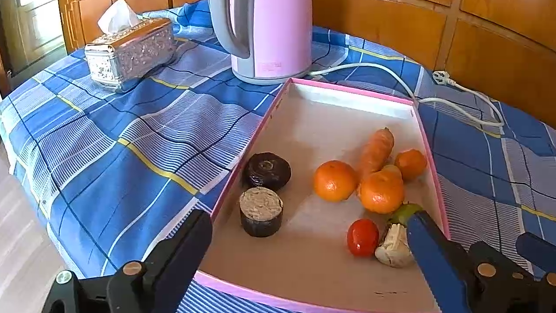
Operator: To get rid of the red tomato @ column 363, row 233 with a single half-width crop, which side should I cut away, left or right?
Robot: right
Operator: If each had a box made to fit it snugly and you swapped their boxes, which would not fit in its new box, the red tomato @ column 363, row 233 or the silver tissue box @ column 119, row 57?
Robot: the silver tissue box
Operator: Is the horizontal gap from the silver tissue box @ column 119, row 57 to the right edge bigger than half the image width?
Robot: yes
